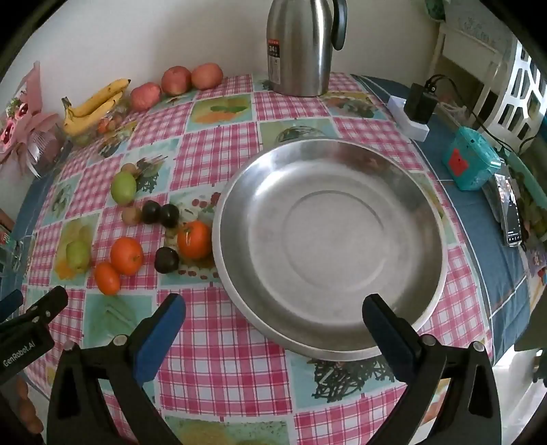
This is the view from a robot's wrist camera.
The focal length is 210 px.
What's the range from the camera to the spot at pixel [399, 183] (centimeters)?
About 21.1 cm.
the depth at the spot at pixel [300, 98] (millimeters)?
About 335 mm.
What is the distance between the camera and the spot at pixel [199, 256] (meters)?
About 0.185 m.
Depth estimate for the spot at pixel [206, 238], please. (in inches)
About 7.2 in.
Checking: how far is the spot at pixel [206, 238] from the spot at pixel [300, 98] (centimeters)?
About 32.4 cm.
